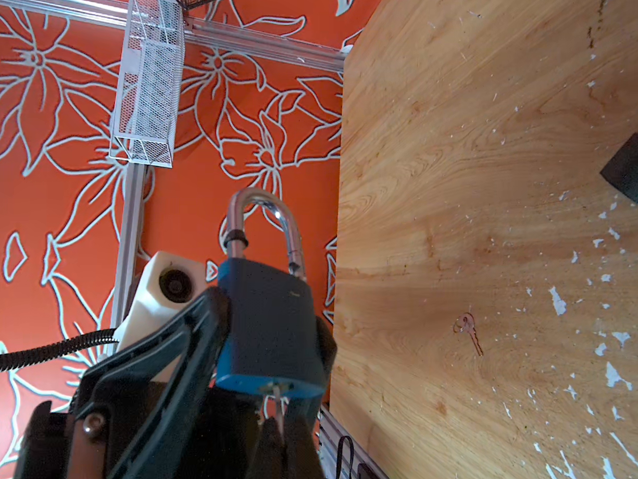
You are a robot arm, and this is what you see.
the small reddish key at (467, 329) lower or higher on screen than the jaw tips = higher
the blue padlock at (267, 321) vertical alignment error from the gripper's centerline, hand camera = 1.9 centimetres up
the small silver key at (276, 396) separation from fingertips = 0.9 centimetres
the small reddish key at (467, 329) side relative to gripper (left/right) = right
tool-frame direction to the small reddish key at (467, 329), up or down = down
